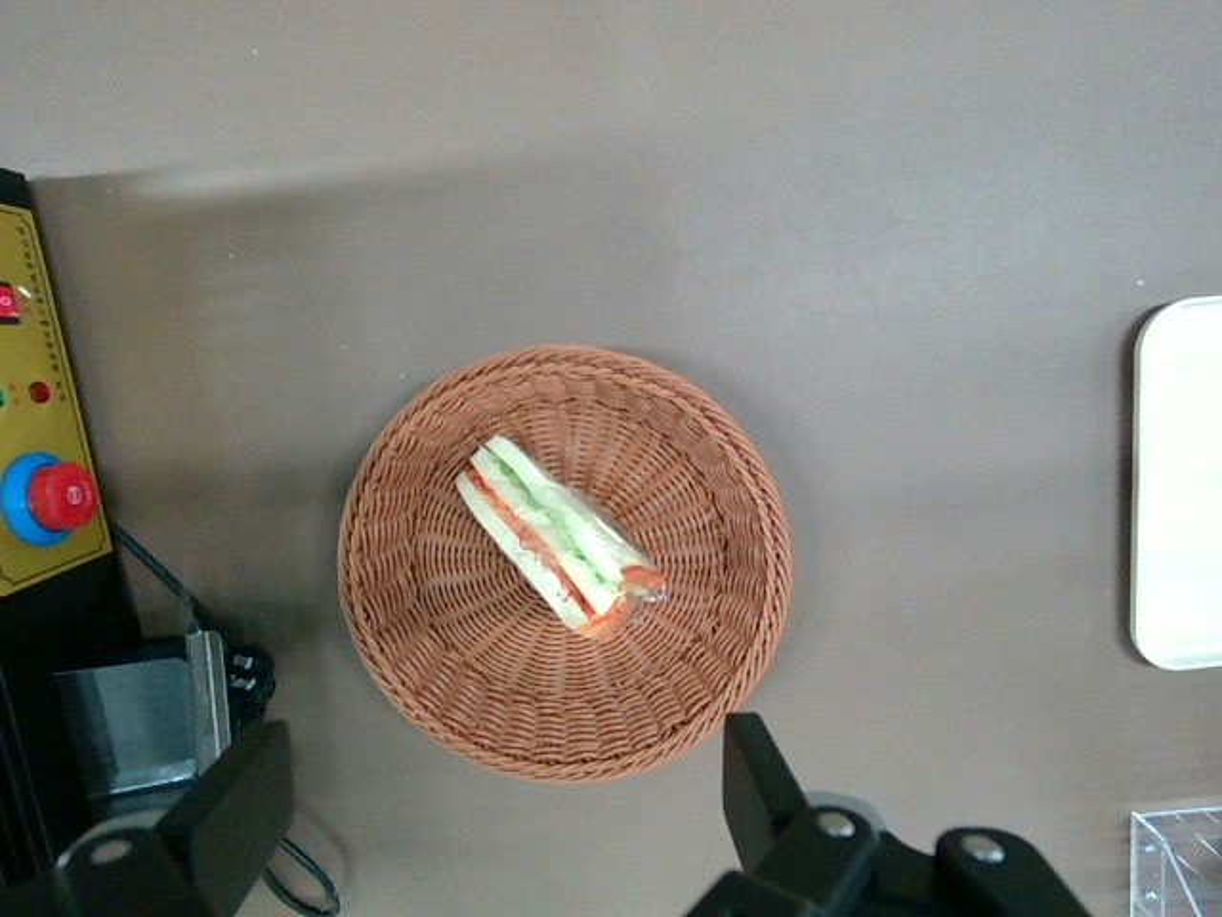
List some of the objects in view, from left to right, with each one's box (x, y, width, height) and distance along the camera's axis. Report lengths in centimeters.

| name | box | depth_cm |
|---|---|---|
| yellow control box | [0, 204, 113, 392] | 46.1 |
| brown wicker basket | [340, 346, 450, 435] | 52.9 |
| wrapped sandwich | [456, 436, 210, 202] | 40.9 |
| white plastic tray | [1132, 296, 90, 373] | 52.1 |

